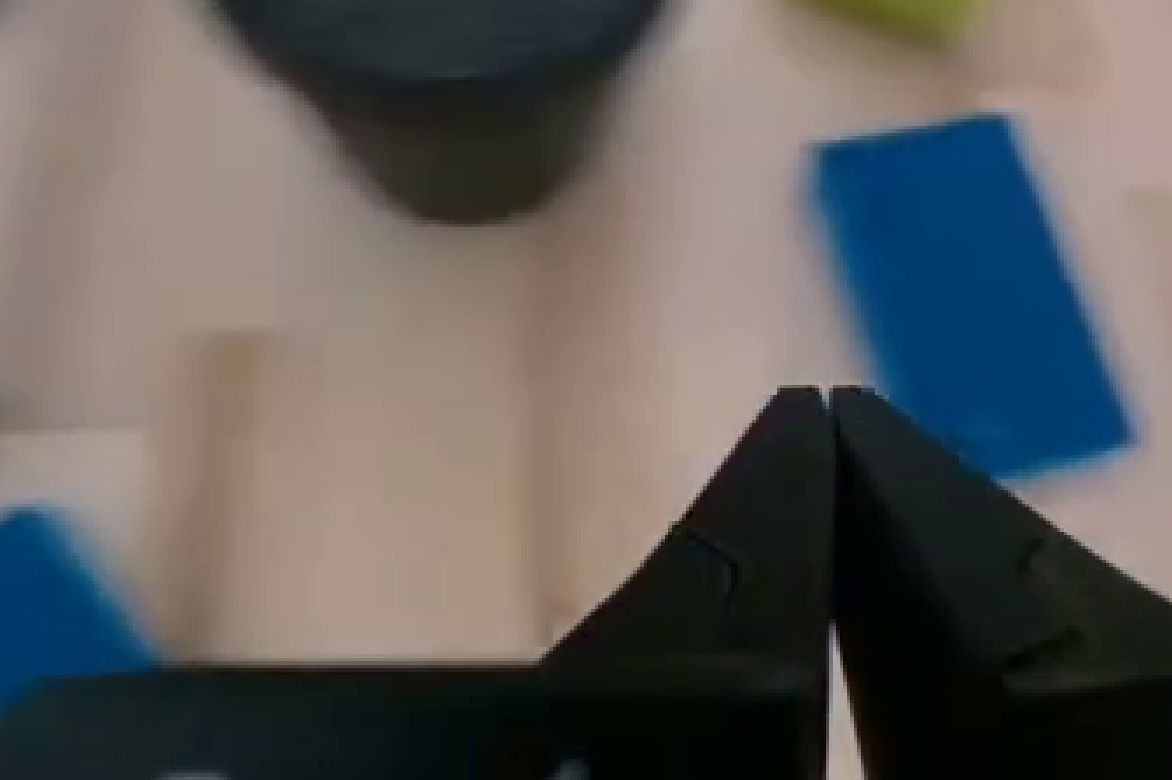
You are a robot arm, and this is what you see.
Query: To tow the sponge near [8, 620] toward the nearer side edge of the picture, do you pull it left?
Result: yes
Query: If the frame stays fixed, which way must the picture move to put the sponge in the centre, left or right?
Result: right
